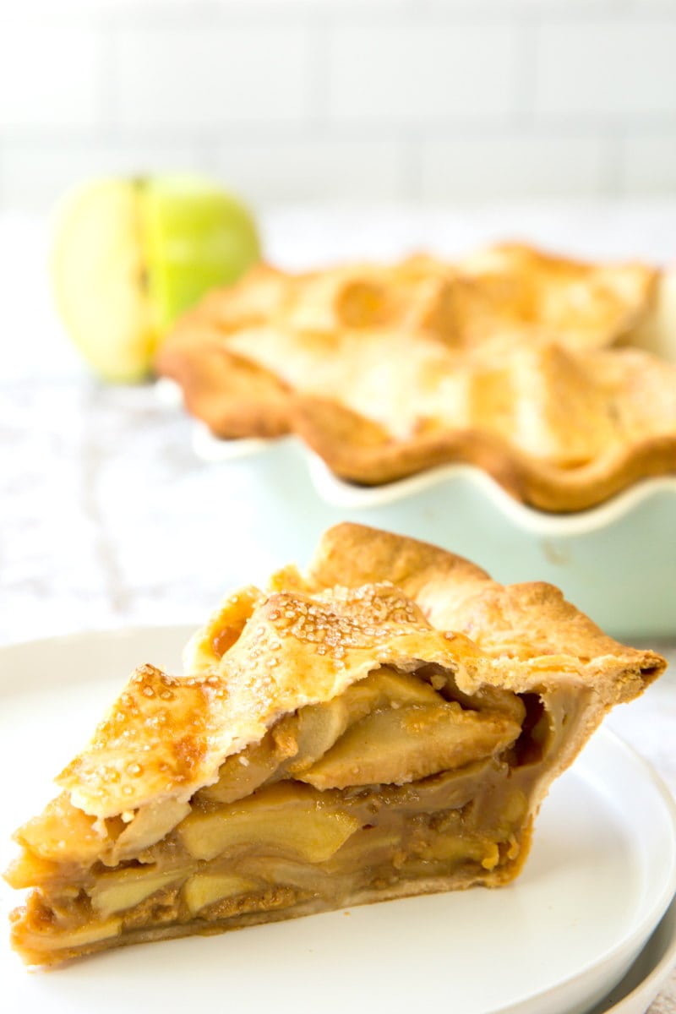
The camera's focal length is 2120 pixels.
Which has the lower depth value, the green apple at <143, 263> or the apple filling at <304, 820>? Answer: The apple filling.
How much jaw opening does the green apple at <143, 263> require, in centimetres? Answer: Approx. 7 cm.
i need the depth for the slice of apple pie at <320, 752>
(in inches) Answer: Approx. 15 in.
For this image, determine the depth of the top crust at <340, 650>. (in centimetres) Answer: Approx. 37 cm.
